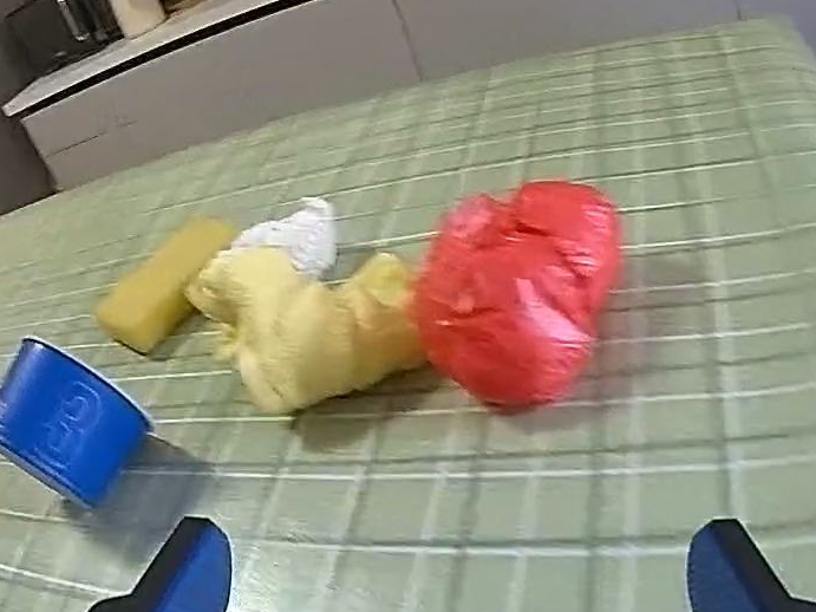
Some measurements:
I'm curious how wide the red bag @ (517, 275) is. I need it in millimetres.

Probably around 71 mm.

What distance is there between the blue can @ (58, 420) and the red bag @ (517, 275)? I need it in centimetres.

Somewhere around 20.5 cm.

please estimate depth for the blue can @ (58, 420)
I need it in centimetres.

About 28.2 cm from the camera.

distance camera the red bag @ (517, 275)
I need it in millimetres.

The red bag @ (517, 275) sits about 270 mm away.

